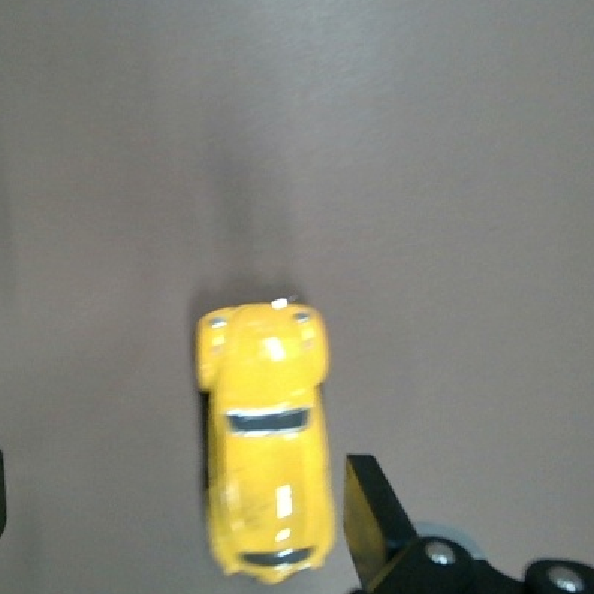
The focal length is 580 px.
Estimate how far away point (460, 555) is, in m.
0.10
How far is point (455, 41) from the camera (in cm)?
22.9
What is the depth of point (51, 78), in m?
0.23
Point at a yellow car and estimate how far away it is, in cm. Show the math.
Pixel: (262, 350)
Opposite edges: (259, 303), (271, 583)
Apparent span = √((271 - 259)² + (583 - 303)²) = 280 px
Real span ≈ 10.3 cm
Distance from the camera = focal length × real span / apparent span = 580 × 10.3 / 280 = 21.3 cm
